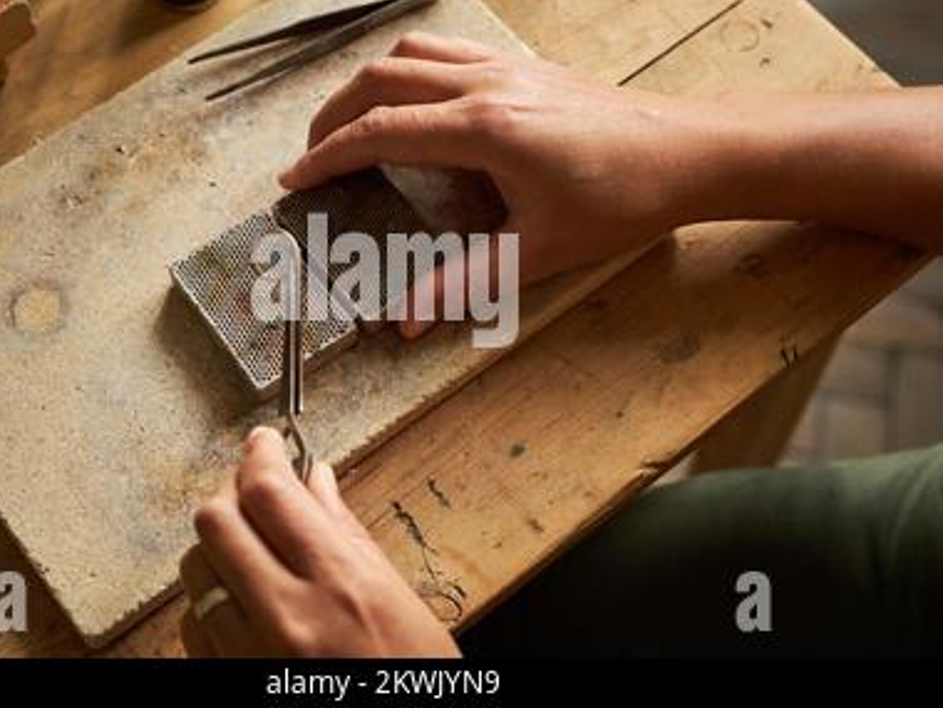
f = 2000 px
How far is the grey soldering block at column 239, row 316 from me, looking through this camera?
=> approx. 39.6 inches
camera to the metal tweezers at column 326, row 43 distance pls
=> approx. 43.2 inches
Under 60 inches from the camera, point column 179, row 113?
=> yes
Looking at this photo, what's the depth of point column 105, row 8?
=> approx. 44.9 inches
